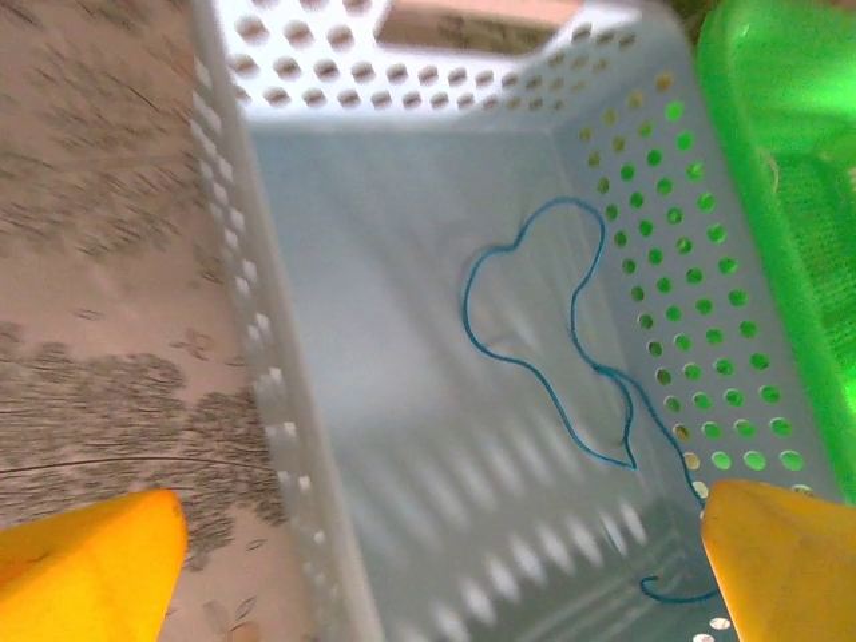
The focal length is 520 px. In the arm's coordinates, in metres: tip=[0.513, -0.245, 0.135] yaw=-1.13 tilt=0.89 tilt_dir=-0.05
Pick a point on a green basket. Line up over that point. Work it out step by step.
Green basket: pixel (777, 59)
Spot straight below the gripper: (301, 503)
Error right in the image ≈ 0.243 m
Error up in the image ≈ 0.237 m
Image right, in the arm's axes = (cos(yaw), sin(yaw)) = (cos(-1.13), sin(-1.13)) = (0.427, -0.904)
Image up, in the arm's axes = (-sin(yaw), cos(yaw)) = (0.904, 0.427)
Move = error right × image right + error up × image up = 0.243 × (0.427, -0.904) + 0.237 × (0.904, 0.427) = (0.318, -0.118) m
Target = tip + move = (0.513, -0.245) + (0.318, -0.118) = (0.831, -0.363) m
Distance to move = √(0.318² + (-0.118)²) = 0.339 m
Lined up before moving (within 0.02 m)? 0.339 ≥ 0.02, so no
